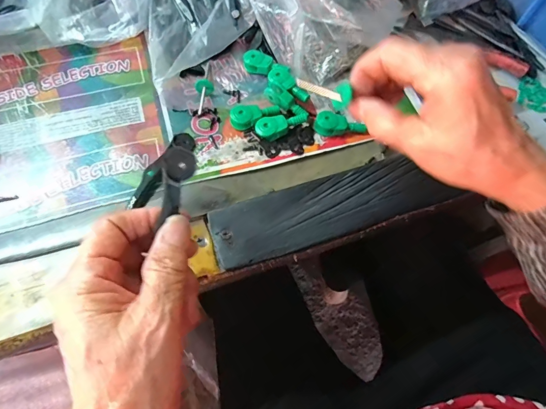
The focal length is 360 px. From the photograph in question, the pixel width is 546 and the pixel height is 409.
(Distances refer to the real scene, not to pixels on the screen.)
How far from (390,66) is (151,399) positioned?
8.19 inches

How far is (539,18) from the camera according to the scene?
1.207 feet

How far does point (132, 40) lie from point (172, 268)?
28.1 centimetres

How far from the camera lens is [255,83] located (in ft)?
1.133

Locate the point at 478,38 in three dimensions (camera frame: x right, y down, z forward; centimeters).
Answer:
(21.9, -17.7, 37.6)

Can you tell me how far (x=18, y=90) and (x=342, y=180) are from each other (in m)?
0.308

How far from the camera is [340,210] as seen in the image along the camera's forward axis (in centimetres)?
28.6

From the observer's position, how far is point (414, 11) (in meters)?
0.394

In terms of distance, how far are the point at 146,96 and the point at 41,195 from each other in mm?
123

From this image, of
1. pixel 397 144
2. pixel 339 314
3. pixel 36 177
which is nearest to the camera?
pixel 397 144

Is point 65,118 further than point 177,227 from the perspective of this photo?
Yes

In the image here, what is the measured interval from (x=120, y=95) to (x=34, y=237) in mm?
145

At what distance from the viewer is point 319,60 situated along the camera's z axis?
1.148ft

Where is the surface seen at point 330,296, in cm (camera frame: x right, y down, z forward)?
(13.7, 21.7, 86.1)

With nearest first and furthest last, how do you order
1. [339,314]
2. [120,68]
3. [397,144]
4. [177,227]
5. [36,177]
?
[177,227] → [397,144] → [36,177] → [120,68] → [339,314]

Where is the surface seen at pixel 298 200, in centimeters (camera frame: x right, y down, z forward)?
(2.0, -0.3, 28.7)

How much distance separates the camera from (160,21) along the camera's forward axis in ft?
1.135

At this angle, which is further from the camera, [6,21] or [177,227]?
[6,21]

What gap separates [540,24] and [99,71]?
17.82 inches

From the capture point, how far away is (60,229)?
274mm

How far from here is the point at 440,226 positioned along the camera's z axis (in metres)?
0.463

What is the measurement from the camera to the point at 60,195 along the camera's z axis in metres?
0.289

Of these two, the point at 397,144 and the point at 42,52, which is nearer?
the point at 397,144
